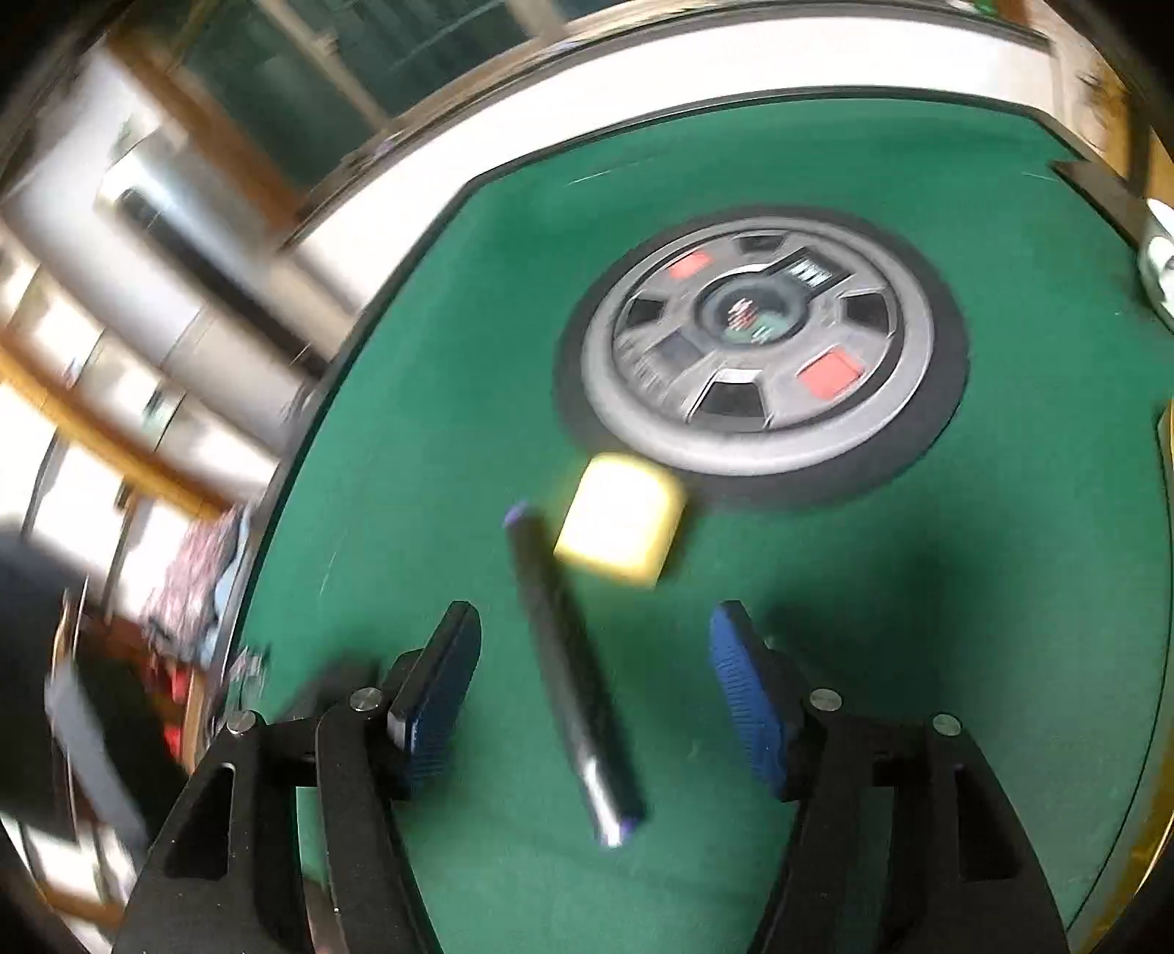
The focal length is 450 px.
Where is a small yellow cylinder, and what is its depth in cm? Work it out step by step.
Pixel: (622, 523)
Opposite edges: (572, 498), (674, 541)
Apparent size = sqrt((674 - 572)^2 + (541 - 498)^2) = 111 px
Physical size: about 3.6 cm
Depth = focal length * physical size / apparent size = 450 * 3.6 / 111 = 14.6 cm
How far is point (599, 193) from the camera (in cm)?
31.6
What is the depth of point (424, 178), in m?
1.102
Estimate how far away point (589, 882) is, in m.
0.113
